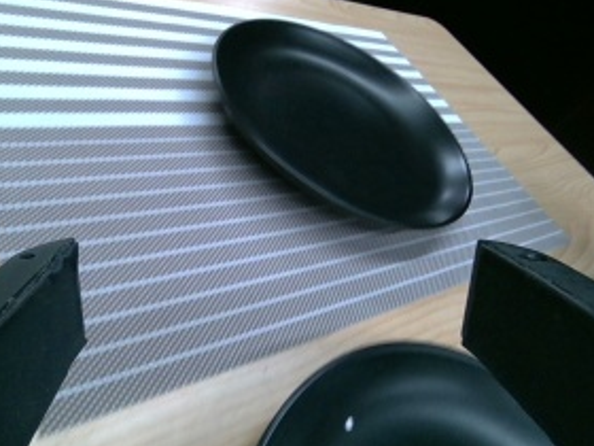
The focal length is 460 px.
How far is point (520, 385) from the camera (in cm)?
8.1
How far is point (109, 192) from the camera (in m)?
0.235
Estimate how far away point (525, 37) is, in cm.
112.1
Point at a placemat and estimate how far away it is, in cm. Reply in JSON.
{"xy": [228, 270], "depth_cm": 23.6}
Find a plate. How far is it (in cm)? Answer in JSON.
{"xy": [340, 124], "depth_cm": 35.1}
